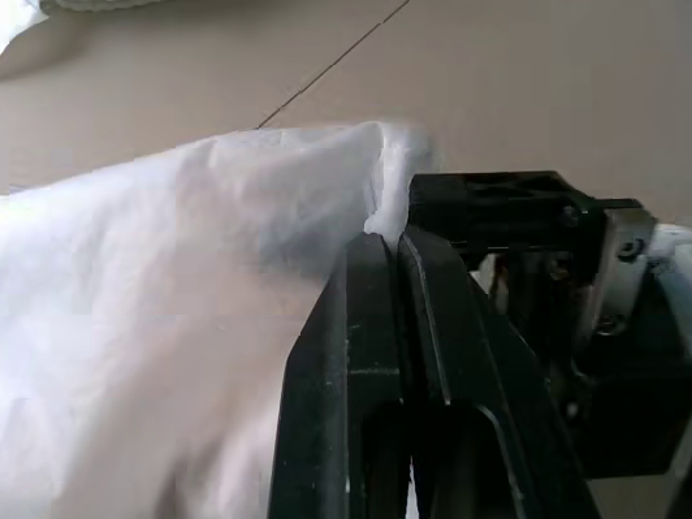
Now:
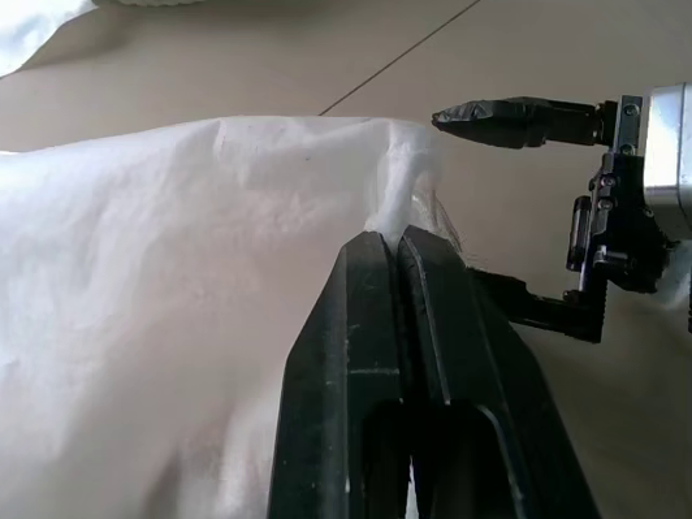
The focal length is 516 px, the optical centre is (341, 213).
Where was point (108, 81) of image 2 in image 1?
[65, 92]
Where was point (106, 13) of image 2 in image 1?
[58, 22]
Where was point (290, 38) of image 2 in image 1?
[248, 31]
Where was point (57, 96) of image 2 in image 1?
[14, 112]
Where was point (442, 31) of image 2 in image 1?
[402, 11]
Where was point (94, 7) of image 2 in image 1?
[45, 17]
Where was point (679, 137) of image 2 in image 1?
moved
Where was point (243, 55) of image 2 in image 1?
[201, 53]
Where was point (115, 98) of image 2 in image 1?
[73, 108]
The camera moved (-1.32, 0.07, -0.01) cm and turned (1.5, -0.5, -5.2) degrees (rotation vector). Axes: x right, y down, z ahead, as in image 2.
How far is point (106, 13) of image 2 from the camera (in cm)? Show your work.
Same point in image 1: (58, 22)
Lens distortion: small
Without the rotation = (58, 22) rotated by (-1.5, 0.5, 5.2) degrees = (84, 14)
Shift in x = 84 − 106 = -22 px
Pixels from centre = 84 − 341 = -257 px
Depth = (focal length × move right − pixels from centre × move ahead) / shift = (516 × (-1.32) − (-257) × (-0.01)) / (-22) = (-681.12 − 2.57) / (-22) = -683.69 / (-22) = 31.1 cm
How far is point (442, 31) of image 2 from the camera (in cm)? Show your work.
Same point in image 1: (402, 11)
Lens distortion: small
Without the rotation = (402, 11) rotated by (-1.5, 0.5, 5.2) degrees = (423, 33)
Shift in x = 423 − 442 = -19 px
Pixels from centre = 423 − 341 = 82 px
Depth = (focal length × move right − pixels from centre × move ahead) / shift = (516 × (-1.32) − 82 × (-0.01)) / (-19) = (-681.12 − (-0.82)) / (-19) = -680.3 / (-19) = 35.8 cm
